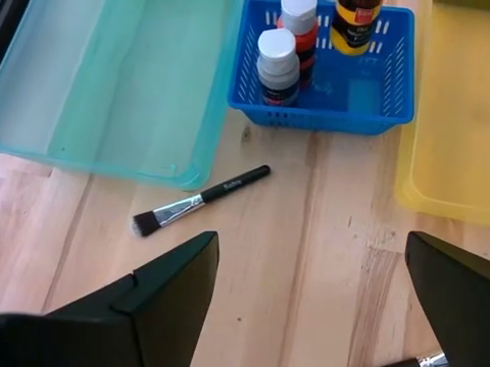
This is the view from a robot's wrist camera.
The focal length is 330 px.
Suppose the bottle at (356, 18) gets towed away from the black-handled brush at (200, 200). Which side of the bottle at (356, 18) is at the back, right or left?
left

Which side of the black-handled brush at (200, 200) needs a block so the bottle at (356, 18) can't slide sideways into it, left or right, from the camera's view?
right

